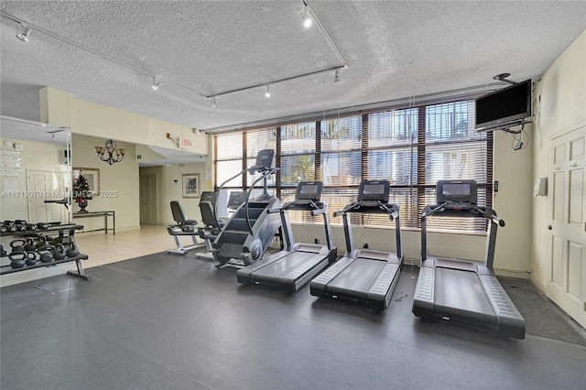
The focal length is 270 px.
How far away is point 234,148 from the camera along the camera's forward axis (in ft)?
25.1

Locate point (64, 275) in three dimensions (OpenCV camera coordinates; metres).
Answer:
(-3.82, 1.34, 4.50)

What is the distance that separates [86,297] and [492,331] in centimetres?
475

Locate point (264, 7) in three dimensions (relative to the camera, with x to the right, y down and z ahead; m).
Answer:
(-0.28, -1.82, 2.62)

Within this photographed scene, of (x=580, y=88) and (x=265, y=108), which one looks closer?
(x=580, y=88)

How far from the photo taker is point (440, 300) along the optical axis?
2.91 m

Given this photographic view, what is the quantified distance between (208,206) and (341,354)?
3.80 m

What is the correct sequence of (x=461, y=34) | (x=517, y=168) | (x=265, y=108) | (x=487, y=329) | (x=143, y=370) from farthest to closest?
(x=265, y=108)
(x=517, y=168)
(x=461, y=34)
(x=487, y=329)
(x=143, y=370)

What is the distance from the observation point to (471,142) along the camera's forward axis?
4.81m

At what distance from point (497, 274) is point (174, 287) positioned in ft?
17.0

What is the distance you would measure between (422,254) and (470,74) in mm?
2863

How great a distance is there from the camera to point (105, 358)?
88.9 inches

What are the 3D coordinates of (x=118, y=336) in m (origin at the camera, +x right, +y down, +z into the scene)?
(-1.68, 1.37, 2.60)

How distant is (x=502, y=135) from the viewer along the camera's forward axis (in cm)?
447

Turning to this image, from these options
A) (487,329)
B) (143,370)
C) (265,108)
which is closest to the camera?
(143,370)

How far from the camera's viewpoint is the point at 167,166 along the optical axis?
10.3 m

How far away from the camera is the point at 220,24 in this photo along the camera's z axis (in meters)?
2.88

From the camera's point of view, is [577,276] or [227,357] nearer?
[227,357]

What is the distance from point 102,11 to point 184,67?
1288 millimetres

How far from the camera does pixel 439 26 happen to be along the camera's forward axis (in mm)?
2910

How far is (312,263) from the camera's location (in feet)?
14.8

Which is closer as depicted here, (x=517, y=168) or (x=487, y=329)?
(x=487, y=329)

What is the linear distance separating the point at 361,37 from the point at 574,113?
2.53m
